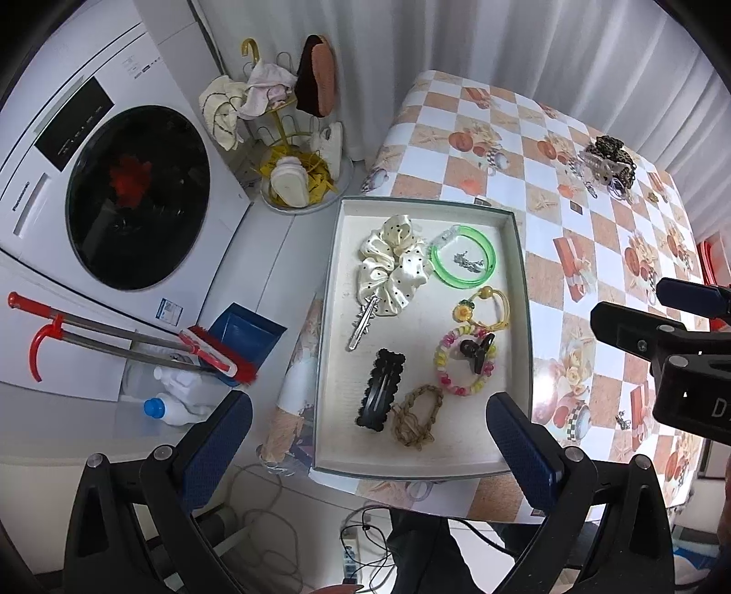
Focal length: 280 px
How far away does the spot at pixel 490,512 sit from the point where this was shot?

around 9 in

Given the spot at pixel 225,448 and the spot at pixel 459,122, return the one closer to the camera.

the spot at pixel 225,448

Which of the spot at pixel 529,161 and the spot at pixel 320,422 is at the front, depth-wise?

the spot at pixel 320,422

